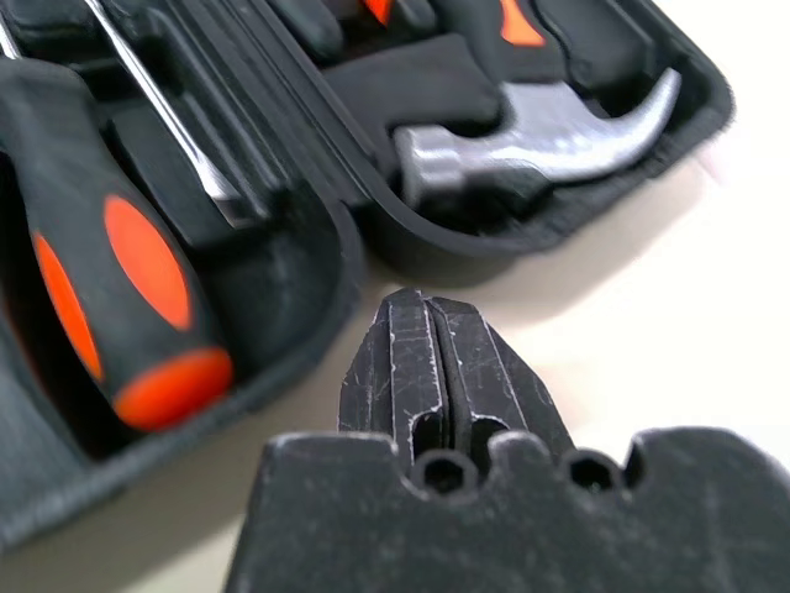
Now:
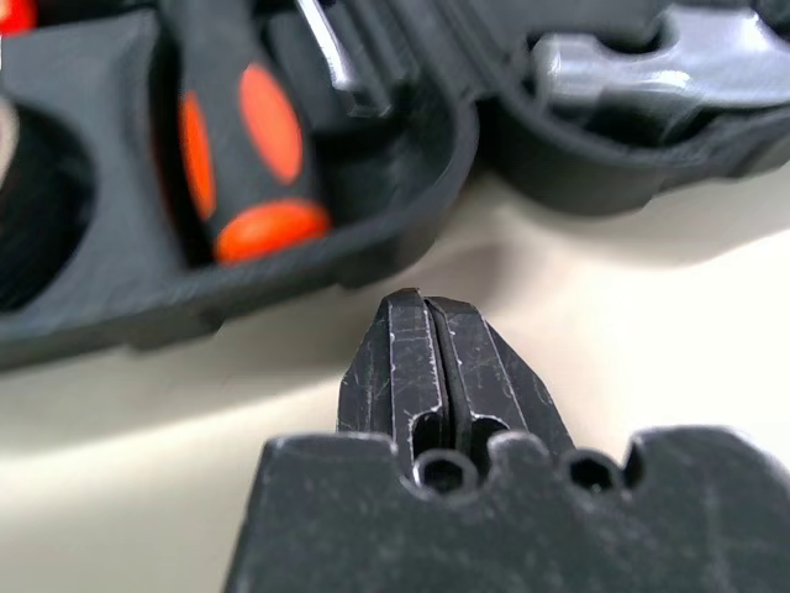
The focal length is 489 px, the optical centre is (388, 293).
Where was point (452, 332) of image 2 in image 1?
on the gripper
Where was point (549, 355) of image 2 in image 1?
hidden
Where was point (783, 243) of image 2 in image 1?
hidden
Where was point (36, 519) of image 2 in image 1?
out of view
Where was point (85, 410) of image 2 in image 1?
out of view
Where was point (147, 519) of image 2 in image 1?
out of view
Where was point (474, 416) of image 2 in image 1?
on the gripper
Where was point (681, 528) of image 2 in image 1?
on the gripper
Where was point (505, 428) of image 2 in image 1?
on the gripper
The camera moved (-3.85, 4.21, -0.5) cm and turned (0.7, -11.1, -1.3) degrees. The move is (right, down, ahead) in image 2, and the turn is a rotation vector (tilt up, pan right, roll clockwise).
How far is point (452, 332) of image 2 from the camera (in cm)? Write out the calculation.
Match in image 1: it moves with the camera, so can't triangulate
Estimated depth ≈ 7.6 cm
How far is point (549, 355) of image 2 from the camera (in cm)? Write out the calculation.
Match in image 1: hidden, so can't triangulate
Estimated depth ≈ 10.5 cm
